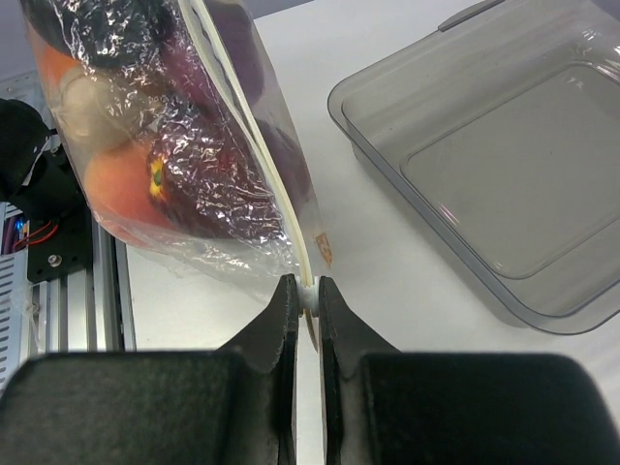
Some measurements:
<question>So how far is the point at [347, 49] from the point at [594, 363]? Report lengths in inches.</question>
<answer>19.1 in</answer>
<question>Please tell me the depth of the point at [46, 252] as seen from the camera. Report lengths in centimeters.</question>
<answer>42.6 cm</answer>
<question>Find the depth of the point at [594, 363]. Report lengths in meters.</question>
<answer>0.316 m</answer>
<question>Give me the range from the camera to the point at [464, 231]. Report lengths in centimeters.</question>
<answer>38.9 cm</answer>
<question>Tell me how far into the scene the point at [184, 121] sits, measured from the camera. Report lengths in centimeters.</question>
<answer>16.9 cm</answer>
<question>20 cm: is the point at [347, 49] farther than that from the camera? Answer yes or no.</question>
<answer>yes</answer>
